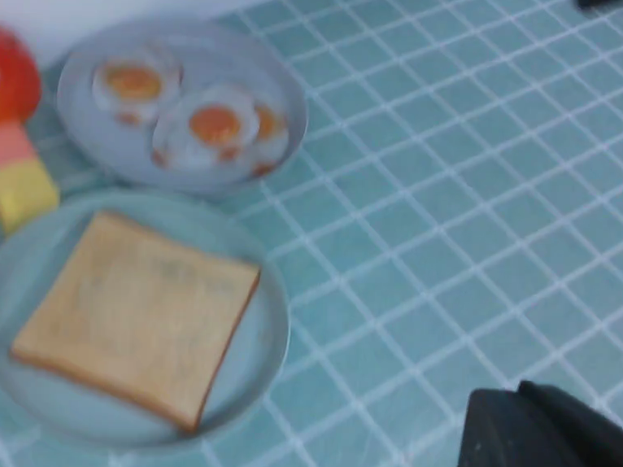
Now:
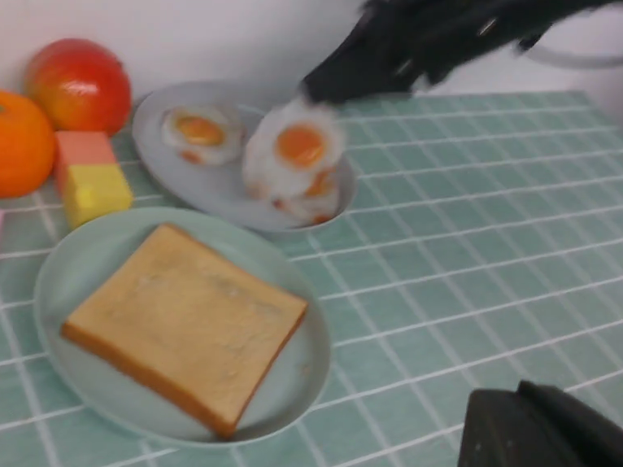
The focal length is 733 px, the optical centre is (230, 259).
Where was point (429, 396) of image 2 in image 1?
[395, 336]
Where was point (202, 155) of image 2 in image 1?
[138, 113]
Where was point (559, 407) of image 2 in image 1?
on the gripper
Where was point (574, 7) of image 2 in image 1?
moved
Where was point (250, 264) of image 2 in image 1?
[197, 233]
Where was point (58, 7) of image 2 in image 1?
out of view
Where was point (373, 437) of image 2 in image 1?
[341, 394]
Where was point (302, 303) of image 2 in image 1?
[253, 268]
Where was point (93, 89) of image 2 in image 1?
out of view
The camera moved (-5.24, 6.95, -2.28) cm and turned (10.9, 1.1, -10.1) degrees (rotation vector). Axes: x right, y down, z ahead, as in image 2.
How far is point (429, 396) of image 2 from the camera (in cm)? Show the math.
Match in image 1: (395, 336)
Lens distortion: small
With the camera's turn undone = (395, 336) rotated by (-10.9, -1.1, 10.1) degrees = (358, 509)
Shift in y = 509 − 396 = 113 px
Pixels from centre = 509 − 259 = 250 px
Depth = (focal length × move down − pixels from centre × move ahead) ÷ shift = (733 × 6.95 − 250 × (-2.28)) ÷ 113 = (5094.35 − (-570)) ÷ 113 = 5664.35 ÷ 113 = 50.1 cm
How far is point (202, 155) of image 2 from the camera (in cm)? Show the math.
Match in image 1: (138, 113)
Lens distortion: small
With the camera's turn undone = (138, 113) rotated by (-10.9, -1.1, 10.1) degrees = (140, 239)
Shift in y = 239 − 155 = 84 px
Pixels from centre = 239 − 259 = -20 px
Depth = (focal length × move down − pixels from centre × move ahead) ÷ shift = (733 × 6.95 − (-20) × (-2.28)) ÷ 84 = (5094.35 − 45.6) ÷ 84 = 5048.75 ÷ 84 = 60.1 cm
